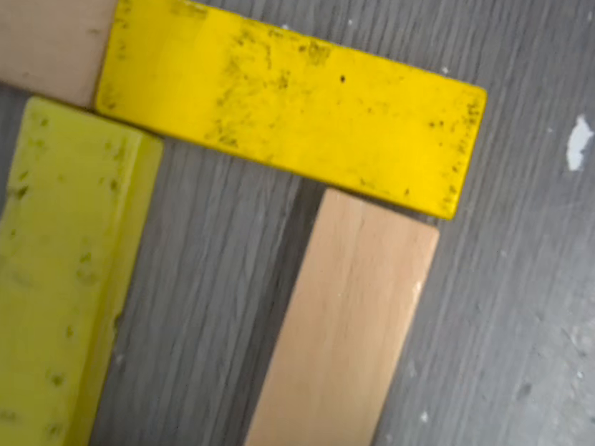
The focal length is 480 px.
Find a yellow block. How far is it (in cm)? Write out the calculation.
Location: (214, 79)
Edges: (107, 46), (470, 155)
Span in pixels = √((470 − 107)² + (155 − 46)²) = 379 px
Real span ≈ 8.8 cm
Distance = focal length × real span / span in pixels = 480 × 8.8 / 379 = 11.1 cm
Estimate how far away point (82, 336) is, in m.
0.115
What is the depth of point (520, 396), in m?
0.128
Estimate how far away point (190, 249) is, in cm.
12.9
